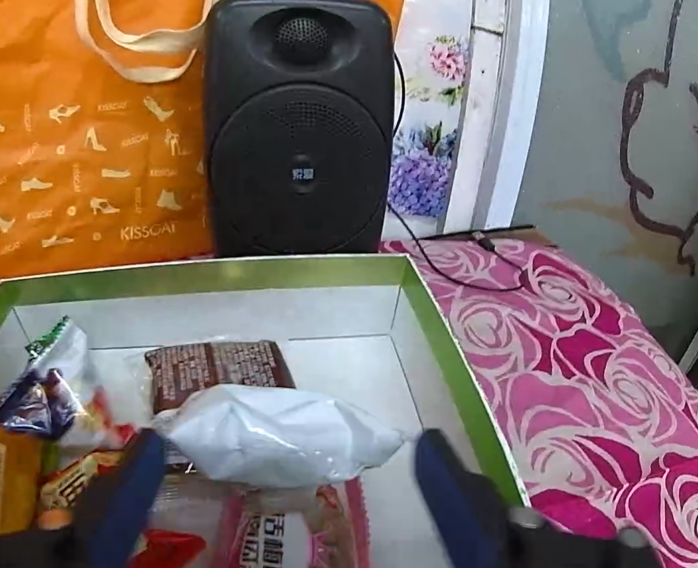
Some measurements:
the surface at 355,149 depth estimate: 254 millimetres
dist the black speaker near 299,136 to the surface at 510,322: 219 millimetres
closer to viewer the white packet near 286,437 vs the black speaker near 299,136: the white packet
the surface at 543,121/the surface at 510,322 farther from lens: the surface at 543,121
